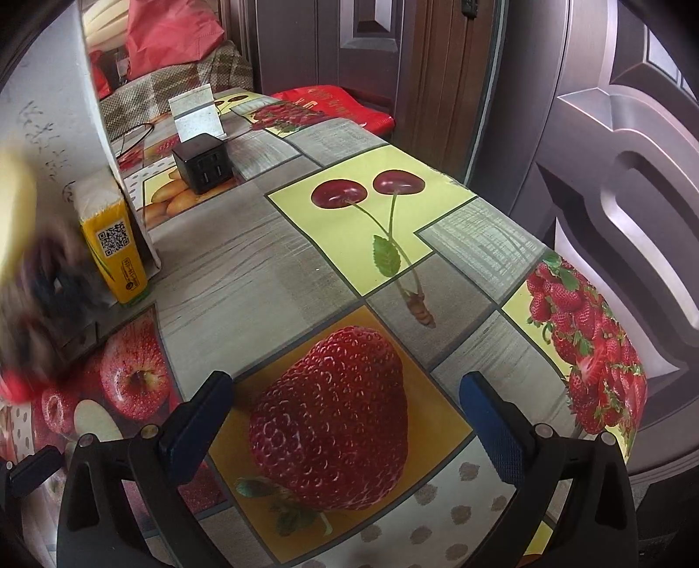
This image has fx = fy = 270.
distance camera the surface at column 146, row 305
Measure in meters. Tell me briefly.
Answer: 0.134 m or so.
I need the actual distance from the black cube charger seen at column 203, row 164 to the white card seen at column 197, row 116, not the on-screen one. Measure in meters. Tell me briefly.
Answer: About 0.138 m apart.
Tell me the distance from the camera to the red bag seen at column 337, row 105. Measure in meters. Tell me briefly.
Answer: Roughly 0.535 m.
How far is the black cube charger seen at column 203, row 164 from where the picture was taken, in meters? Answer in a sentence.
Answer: The depth is 0.184 m.
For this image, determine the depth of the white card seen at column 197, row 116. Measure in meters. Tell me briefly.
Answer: About 0.238 m.
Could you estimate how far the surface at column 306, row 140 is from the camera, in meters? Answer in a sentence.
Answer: That's 0.235 m.
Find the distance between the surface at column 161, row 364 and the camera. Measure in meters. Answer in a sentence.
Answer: It's roughly 0.113 m from the lens.
